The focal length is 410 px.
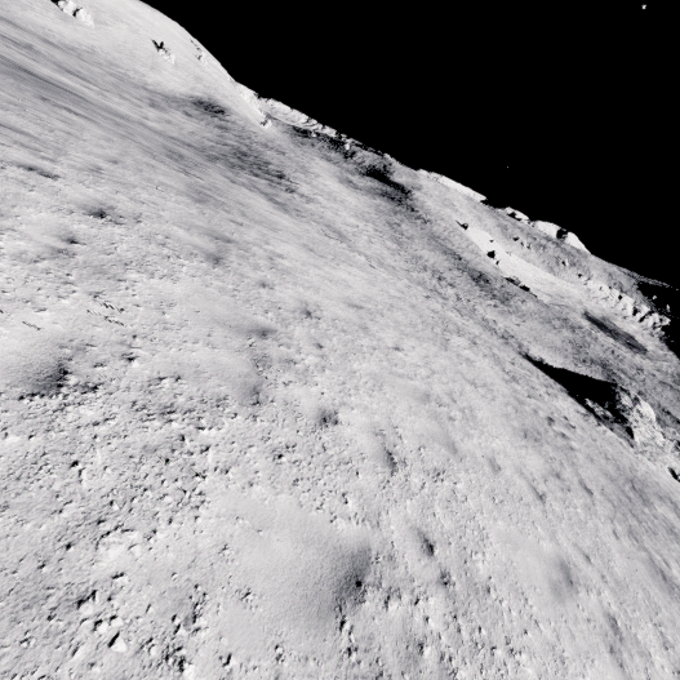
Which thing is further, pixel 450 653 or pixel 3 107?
pixel 3 107

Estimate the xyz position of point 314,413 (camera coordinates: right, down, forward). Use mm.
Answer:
(-365, 1018, 5593)

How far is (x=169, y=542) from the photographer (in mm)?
2851

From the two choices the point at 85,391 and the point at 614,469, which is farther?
the point at 614,469

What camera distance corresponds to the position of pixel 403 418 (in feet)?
24.0

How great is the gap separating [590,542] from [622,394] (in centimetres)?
2615

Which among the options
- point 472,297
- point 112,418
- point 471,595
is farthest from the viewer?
point 472,297

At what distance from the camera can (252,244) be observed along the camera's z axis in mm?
10974

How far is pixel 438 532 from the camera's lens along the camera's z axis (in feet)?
16.4

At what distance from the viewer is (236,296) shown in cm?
737

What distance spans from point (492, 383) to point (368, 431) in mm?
9923

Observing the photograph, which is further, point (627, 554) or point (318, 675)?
point (627, 554)

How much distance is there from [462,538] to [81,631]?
4384 mm

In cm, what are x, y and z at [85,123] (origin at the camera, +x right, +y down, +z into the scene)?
(-726, -614, 1186)

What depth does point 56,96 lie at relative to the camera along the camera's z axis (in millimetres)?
13220

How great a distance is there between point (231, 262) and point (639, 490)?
1496 cm

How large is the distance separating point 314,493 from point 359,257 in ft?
69.1

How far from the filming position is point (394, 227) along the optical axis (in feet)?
266

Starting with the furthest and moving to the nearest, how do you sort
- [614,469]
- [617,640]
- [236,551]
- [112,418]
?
[614,469], [617,640], [112,418], [236,551]

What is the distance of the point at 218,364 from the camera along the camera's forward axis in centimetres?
518

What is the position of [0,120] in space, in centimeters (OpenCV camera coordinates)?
(-615, -395, 748)

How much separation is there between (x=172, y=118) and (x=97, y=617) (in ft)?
218

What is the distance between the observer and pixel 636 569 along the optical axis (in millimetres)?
7806
